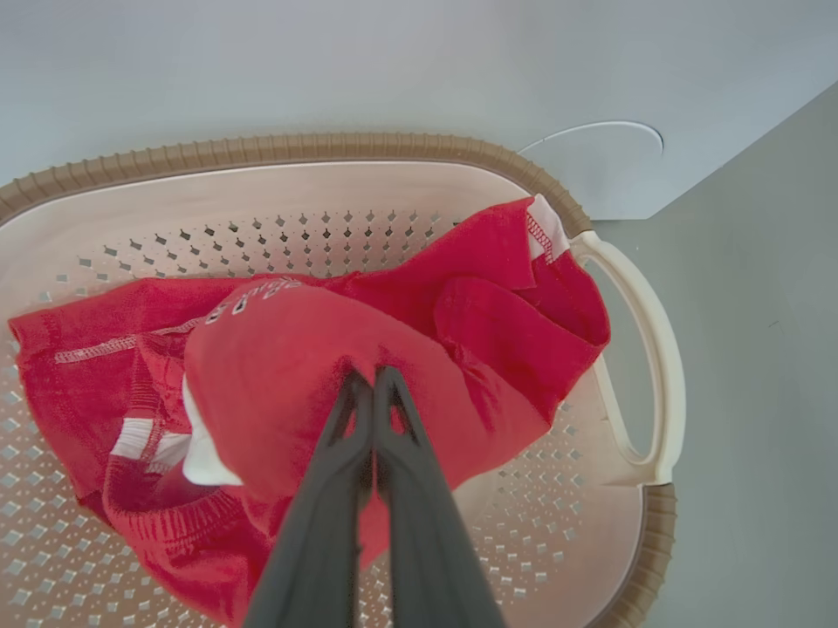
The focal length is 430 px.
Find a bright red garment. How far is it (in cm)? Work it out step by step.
Location: (482, 319)
Edges: (74, 486), (607, 324)
Apparent span = √((607 − 74)² + (486 − 324)²) = 557 px
Real span ≈ 26.2 cm
Depth = focal length × real span / apparent span = 430 × 26.2 / 557 = 20.2 cm
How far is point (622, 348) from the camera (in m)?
0.328
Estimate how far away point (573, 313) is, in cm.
19.0
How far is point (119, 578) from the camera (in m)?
0.207
